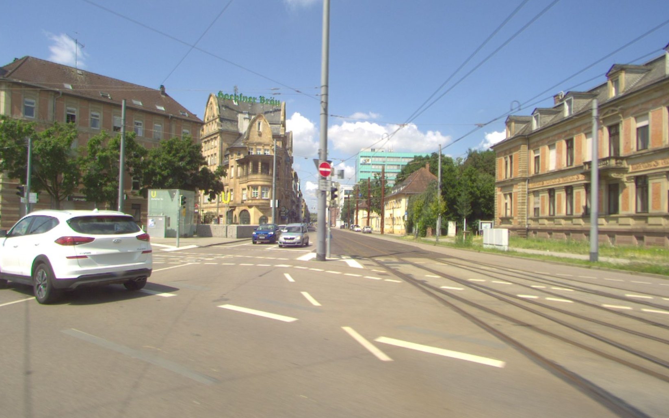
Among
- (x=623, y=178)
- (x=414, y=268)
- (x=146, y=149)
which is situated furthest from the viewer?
(x=146, y=149)

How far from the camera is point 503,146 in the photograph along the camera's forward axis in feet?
156

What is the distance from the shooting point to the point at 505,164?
4711 cm

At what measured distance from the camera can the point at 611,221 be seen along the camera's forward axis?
103 feet

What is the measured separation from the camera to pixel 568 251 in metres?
26.4

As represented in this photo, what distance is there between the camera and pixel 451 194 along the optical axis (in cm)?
5636

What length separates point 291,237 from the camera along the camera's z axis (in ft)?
85.1

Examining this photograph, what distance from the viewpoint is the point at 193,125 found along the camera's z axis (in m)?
57.5

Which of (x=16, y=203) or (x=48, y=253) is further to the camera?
(x=16, y=203)

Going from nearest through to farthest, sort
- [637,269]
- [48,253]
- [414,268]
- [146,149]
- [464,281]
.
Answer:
[48,253]
[464,281]
[414,268]
[637,269]
[146,149]

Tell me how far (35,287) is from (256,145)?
214 feet

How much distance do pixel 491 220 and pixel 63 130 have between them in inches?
2024

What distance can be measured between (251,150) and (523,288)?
7018cm

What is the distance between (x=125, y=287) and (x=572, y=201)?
38.2 meters

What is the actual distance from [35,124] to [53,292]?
155 feet

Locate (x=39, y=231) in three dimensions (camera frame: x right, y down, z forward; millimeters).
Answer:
(-5535, 408, 7256)

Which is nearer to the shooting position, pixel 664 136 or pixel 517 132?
pixel 664 136

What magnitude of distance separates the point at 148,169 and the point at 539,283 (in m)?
42.4

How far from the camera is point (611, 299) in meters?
9.22

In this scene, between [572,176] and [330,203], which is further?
[572,176]

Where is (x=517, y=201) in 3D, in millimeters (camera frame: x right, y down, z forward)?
(19721, -815, 43864)

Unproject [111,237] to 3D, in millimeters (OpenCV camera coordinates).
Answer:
(-3896, 476, 6825)

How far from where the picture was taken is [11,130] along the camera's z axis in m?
34.3
